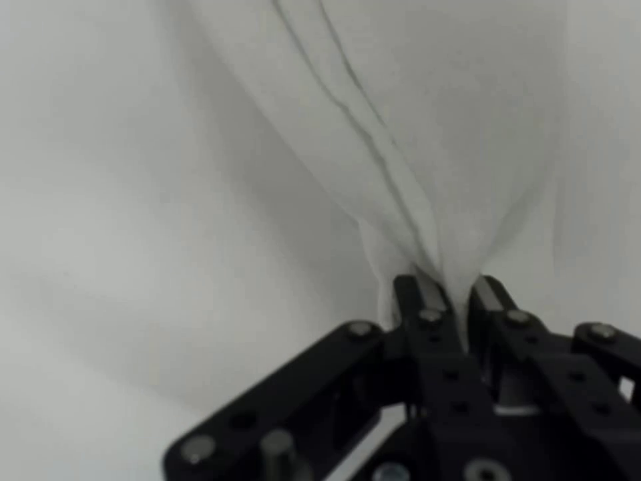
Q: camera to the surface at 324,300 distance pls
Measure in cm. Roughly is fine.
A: It's roughly 24 centimetres from the lens.
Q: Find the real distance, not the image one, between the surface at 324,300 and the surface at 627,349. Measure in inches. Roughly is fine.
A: 6 inches
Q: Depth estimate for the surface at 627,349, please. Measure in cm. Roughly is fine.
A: 11 centimetres from the camera.
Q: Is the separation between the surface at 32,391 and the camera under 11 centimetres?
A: No
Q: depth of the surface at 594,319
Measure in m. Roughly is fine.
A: I'd say 0.25 metres.
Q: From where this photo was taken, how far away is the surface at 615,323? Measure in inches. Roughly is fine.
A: Somewhere near 10 inches.
